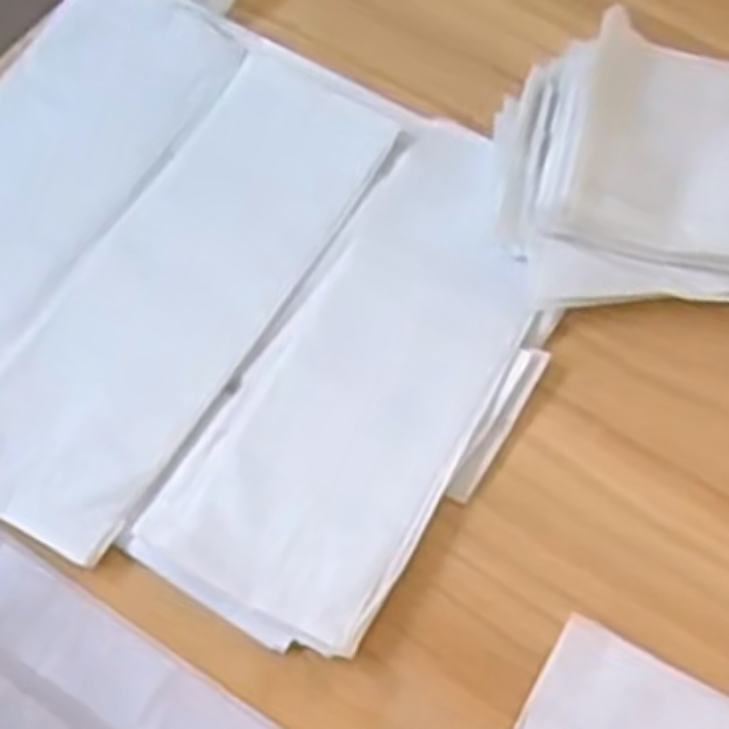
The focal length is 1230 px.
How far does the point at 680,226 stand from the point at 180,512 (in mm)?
239

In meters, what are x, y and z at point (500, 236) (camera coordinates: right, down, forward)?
(0.057, -0.053, 0.550)

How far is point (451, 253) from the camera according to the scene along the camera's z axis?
550 millimetres

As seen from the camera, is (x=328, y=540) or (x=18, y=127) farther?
(x=18, y=127)

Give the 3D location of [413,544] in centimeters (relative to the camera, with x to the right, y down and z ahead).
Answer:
(1.9, 7.0, 47.3)

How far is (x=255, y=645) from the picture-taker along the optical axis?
0.451 metres

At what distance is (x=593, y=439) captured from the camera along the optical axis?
52.2cm

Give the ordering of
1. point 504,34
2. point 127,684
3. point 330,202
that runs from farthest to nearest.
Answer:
1. point 504,34
2. point 330,202
3. point 127,684

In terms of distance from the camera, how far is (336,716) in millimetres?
444

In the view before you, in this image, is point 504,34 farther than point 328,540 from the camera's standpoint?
Yes

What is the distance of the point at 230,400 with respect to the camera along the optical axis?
0.504m

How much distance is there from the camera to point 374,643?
0.460m

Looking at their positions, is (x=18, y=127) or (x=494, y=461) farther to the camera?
(x=18, y=127)

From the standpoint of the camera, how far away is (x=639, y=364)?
1.773 ft

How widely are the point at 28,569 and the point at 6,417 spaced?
0.067 meters

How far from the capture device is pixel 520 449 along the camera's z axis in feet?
1.676

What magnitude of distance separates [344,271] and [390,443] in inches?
3.39

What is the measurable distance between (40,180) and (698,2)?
338 millimetres

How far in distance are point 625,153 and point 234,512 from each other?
0.742 feet

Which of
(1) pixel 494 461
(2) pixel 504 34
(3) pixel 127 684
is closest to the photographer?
(3) pixel 127 684

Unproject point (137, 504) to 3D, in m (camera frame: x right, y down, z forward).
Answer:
(-0.089, 0.055, 0.473)

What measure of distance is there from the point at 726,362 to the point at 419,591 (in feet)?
0.568

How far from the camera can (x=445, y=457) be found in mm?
496
